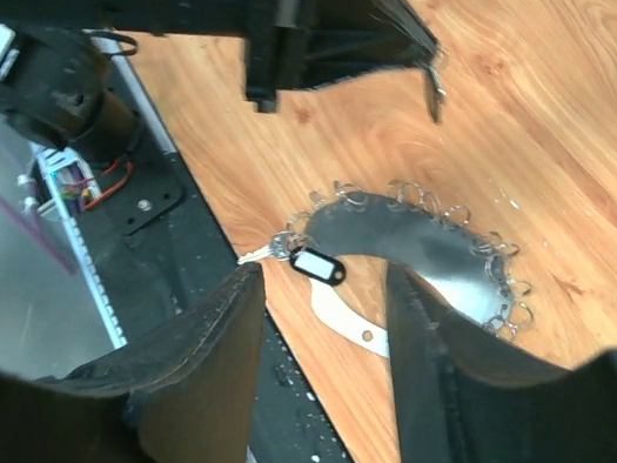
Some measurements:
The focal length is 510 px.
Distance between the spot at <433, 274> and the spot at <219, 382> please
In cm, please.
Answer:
32.6 centimetres
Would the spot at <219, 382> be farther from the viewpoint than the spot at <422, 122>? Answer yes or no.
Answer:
No
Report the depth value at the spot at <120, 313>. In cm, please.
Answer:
44.8 centimetres
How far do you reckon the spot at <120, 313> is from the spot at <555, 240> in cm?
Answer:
36.5 centimetres
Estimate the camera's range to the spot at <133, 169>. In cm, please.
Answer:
47.7 centimetres
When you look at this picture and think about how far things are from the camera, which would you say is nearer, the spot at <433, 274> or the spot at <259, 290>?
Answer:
The spot at <259, 290>
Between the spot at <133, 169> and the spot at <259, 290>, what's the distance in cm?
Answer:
38.2 centimetres
